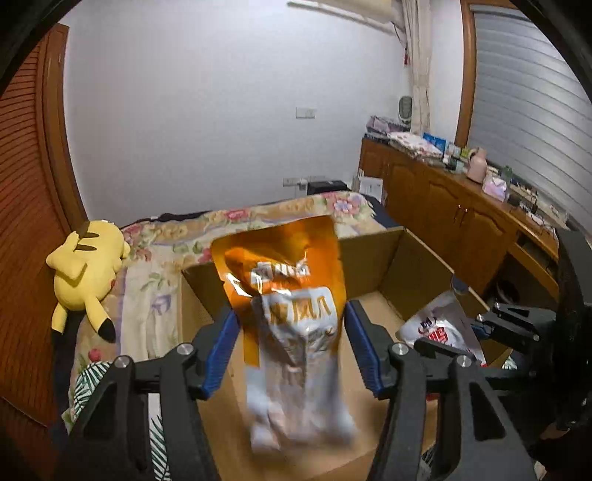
Verify: the surface at (173, 279) has smaller depth from the camera than the surface at (325, 68). (yes/no)

Yes

As seen in the photo, which lies farther from the camera: the surface at (145, 211) or the surface at (360, 174)?

surface at (360, 174)

How far would I have to move to get from the surface at (256, 296) to the surface at (173, 279) in a straight line, in centimetres? Roughly is fine.

74

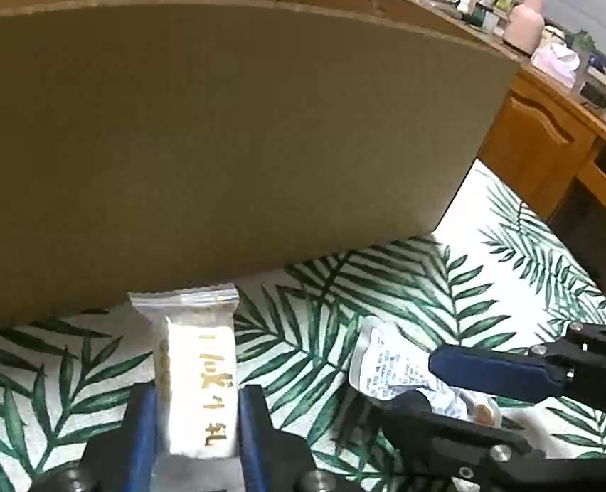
Verify: the surface at (229, 356) has smaller depth from the camera than the surface at (304, 223). (yes/no)

Yes

As seen in the photo, which lies farther from the camera: the surface at (3, 33) or the surface at (101, 165)?

surface at (101, 165)

How far would I have to move to get from the surface at (304, 223) to the surface at (229, 356) in a straight line, in centimetres? Roughly is fine.

9

